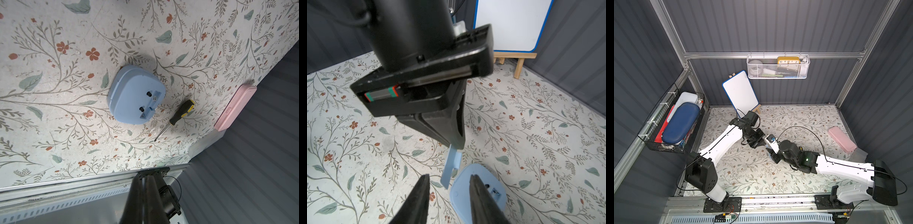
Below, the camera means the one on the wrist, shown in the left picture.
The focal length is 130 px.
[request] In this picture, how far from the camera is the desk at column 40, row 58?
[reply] I'd say 13.9cm.
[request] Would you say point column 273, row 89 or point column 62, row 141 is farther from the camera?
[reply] That would be point column 273, row 89.
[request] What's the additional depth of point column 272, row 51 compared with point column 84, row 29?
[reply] It's 30.6cm farther away.
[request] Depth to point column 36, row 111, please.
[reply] Close to 16.8cm.
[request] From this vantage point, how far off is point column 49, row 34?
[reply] The depth is 13.3cm.
